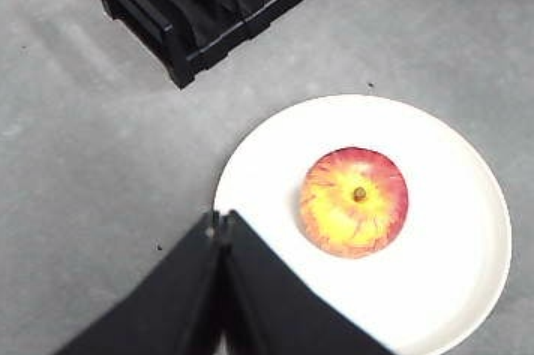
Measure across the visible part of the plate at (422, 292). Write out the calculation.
True size ≈ 20.4 cm
Edge pixels: (273, 117), (494, 304)
Size in the image = sqrt((494 - 273)^2 + (304 - 117)^2) = 289 px
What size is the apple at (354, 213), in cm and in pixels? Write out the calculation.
True size ≈ 7.6 cm
Edge pixels: (354, 147), (354, 256)
Size in the image = 256 - 147 = 109 px
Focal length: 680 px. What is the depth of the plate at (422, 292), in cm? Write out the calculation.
Distance from the camera = focal length * true size / size in the image = 680 * 20.4 / 289 = 48.0 cm
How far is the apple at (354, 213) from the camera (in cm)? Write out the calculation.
Distance from the camera = focal length * true size / size in the image = 680 * 7.6 / 109 = 47.4 cm
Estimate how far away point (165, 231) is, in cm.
50.9
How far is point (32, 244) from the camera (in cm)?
51.2
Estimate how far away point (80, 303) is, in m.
0.48
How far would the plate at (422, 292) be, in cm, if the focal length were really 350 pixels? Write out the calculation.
Distance from the camera = focal length * true size / size in the image = 350 * 20.4 / 289 = 24.7 cm
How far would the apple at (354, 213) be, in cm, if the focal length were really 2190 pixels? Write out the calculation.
Distance from the camera = focal length * true size / size in the image = 2190 * 7.6 / 109 = 152.7 cm
